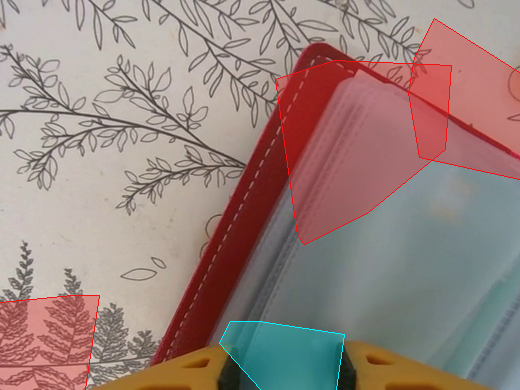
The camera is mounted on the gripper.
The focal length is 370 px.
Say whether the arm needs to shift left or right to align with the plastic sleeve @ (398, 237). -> Right.
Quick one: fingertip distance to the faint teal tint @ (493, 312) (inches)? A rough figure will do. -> It measures 2 in.
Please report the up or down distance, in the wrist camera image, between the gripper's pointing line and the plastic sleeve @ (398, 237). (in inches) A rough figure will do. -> Around 1 in up, I think.
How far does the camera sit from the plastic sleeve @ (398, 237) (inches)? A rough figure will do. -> Its depth is about 4 in.
